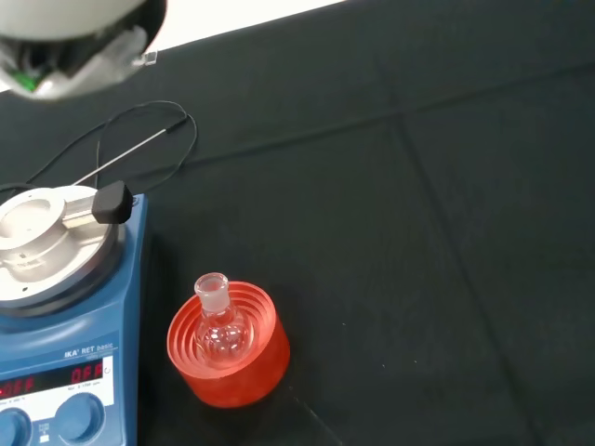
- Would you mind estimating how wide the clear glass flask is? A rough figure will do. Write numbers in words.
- four centimetres
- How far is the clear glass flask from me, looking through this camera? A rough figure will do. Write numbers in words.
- forty-seven centimetres
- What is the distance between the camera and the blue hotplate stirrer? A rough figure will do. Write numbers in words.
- fifty centimetres
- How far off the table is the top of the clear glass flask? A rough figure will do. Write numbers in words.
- ten centimetres
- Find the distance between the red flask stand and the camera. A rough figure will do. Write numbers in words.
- forty-six centimetres
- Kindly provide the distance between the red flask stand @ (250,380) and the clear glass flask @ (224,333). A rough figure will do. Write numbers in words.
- four centimetres
